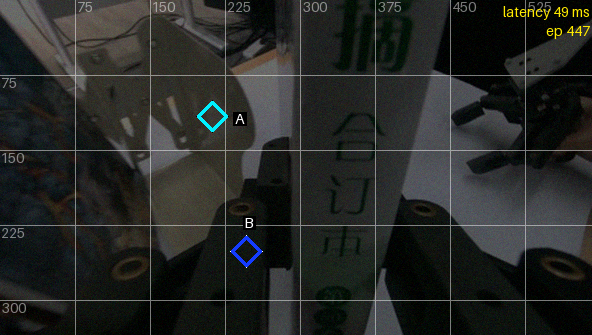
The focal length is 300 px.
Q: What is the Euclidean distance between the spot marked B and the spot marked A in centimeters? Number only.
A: 23.9
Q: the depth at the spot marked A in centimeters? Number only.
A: 28.2
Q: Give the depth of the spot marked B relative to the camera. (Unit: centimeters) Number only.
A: 6.2
